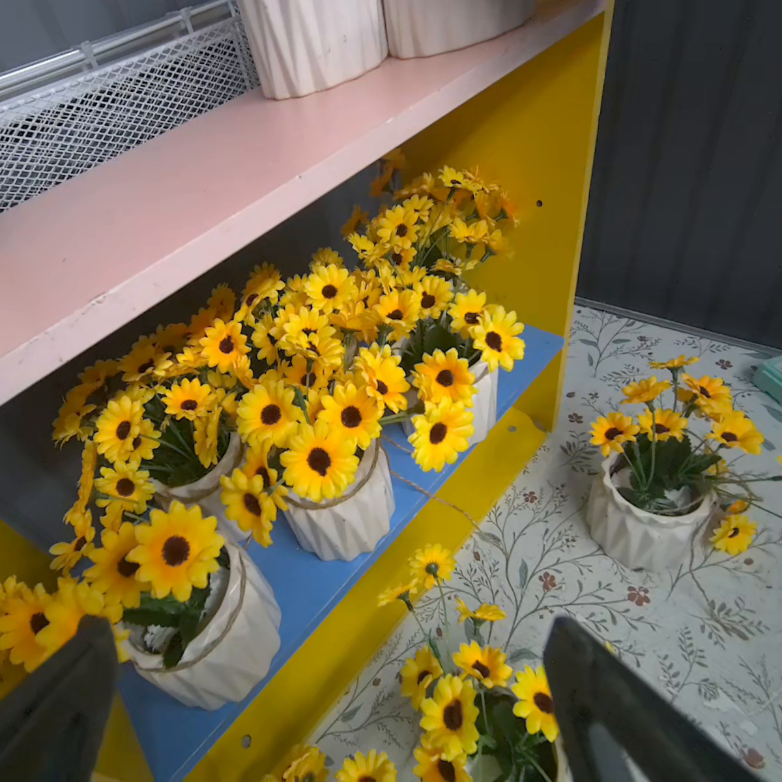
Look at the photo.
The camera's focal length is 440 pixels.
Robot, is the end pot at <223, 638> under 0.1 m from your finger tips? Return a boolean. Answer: false
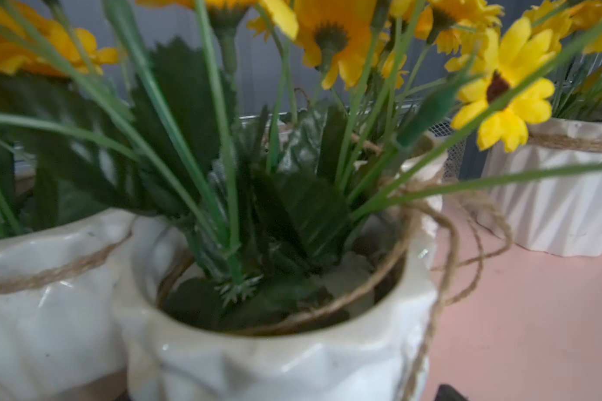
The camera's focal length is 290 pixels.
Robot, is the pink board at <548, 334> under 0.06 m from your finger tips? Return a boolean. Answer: false
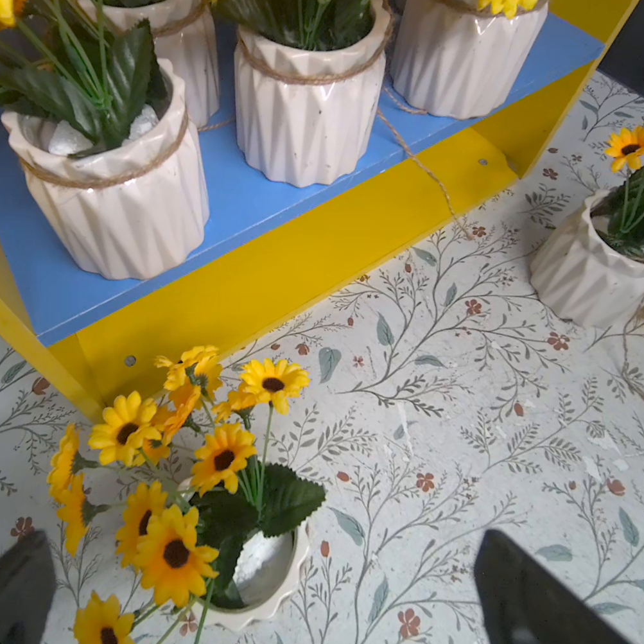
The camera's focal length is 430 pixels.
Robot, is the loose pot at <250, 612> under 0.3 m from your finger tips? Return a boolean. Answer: true
